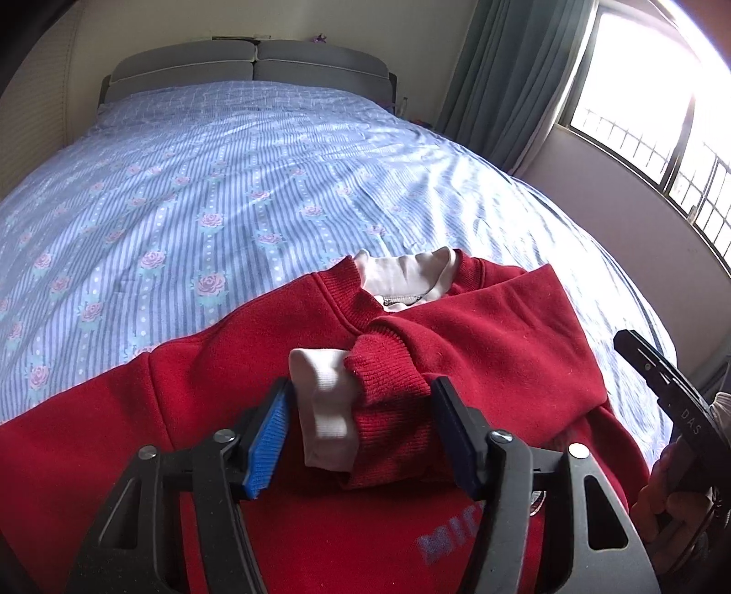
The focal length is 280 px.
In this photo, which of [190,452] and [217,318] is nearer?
[190,452]

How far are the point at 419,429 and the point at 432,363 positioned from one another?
0.125ft

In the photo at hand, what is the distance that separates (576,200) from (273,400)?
5.975ft

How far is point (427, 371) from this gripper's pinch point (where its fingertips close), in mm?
33

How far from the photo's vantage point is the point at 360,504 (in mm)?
113

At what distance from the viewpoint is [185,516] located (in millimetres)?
81

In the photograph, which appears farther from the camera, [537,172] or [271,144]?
[537,172]

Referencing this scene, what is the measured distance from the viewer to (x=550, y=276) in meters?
0.241

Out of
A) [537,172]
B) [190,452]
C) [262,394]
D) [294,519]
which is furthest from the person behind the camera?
[537,172]

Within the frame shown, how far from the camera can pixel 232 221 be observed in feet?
0.755

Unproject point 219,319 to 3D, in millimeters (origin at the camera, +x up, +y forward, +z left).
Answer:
(-6, 166, 92)

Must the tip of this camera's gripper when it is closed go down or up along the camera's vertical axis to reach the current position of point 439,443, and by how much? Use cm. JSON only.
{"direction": "down", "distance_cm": 2.4}

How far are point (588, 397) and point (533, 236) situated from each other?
1.127 ft

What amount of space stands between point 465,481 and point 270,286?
0.169 meters

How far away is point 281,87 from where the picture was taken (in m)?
0.986

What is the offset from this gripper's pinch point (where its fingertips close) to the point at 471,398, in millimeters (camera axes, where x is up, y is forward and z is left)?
(-16, 18, -64)

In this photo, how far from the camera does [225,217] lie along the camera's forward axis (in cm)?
23.2

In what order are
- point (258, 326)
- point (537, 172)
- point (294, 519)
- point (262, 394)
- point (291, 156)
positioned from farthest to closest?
1. point (537, 172)
2. point (291, 156)
3. point (258, 326)
4. point (262, 394)
5. point (294, 519)

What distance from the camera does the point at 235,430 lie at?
0.076 metres

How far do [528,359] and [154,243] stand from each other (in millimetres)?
320

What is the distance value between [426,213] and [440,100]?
2.299 meters

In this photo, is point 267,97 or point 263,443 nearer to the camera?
point 263,443

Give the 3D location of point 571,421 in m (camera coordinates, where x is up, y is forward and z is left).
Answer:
(-0.086, 0.160, -0.162)

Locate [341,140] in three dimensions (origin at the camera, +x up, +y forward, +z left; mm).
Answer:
(359, 514, 43)

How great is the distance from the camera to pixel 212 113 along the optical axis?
0.614m

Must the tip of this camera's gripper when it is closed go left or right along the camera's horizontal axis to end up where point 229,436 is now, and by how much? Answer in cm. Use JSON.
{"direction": "left", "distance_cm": 3.9}

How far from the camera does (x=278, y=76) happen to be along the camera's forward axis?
1.102m
